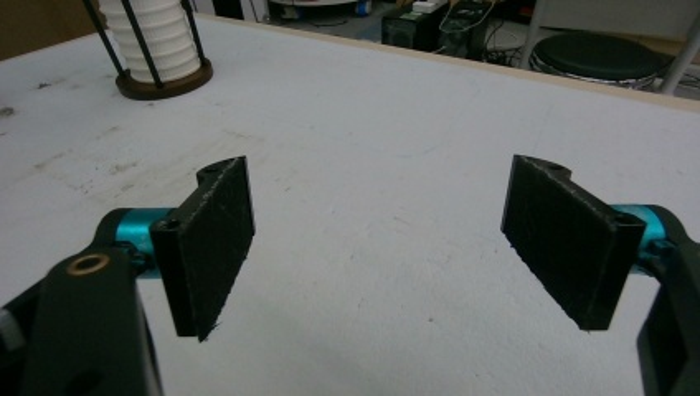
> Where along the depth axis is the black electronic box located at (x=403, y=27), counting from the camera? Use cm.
150.6 cm
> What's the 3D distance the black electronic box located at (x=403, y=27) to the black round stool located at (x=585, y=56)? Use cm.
77.1 cm
